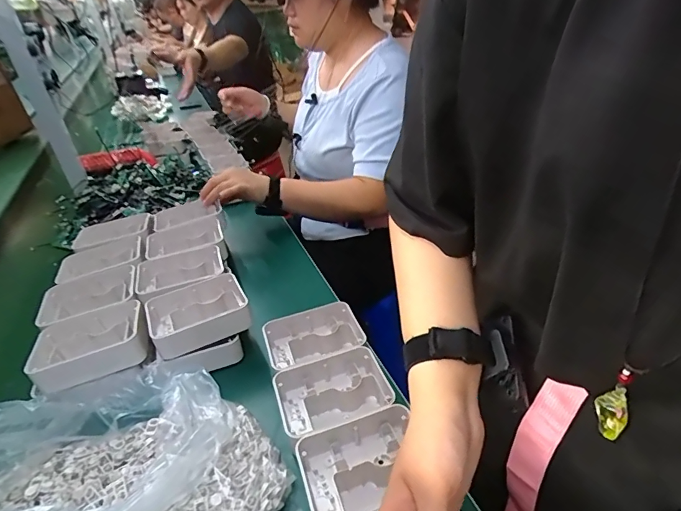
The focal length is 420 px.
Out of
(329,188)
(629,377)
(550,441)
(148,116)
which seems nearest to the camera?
(629,377)

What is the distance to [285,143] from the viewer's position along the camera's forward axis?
2051 mm

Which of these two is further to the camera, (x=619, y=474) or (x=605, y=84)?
(x=619, y=474)

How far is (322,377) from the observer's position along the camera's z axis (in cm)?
54.0

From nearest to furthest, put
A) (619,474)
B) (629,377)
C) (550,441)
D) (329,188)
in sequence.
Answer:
(629,377) → (619,474) → (550,441) → (329,188)

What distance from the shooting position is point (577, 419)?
1.008 feet

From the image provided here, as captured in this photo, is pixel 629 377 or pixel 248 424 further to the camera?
pixel 248 424

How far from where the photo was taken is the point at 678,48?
157 mm

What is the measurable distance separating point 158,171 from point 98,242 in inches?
14.00

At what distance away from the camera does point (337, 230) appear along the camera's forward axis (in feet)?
3.587

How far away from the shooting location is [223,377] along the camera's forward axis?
573mm

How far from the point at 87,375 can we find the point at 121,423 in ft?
0.259

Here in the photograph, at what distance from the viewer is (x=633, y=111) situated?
17.4 centimetres

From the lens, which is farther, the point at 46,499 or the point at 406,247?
the point at 46,499

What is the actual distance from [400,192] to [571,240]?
154 mm

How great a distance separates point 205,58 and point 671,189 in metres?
1.352

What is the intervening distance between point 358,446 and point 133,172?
2.773 feet

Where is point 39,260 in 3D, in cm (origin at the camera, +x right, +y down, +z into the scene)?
(-67.0, 1.2, 94.3)

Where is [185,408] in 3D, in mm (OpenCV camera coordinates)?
(-161, 159, 439)

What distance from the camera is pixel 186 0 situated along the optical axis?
2.200 meters

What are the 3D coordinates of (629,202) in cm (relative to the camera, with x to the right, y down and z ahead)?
(12.6, -2.3, 18.5)

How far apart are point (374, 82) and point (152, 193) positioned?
54.3 cm

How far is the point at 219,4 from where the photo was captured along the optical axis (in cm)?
150.3
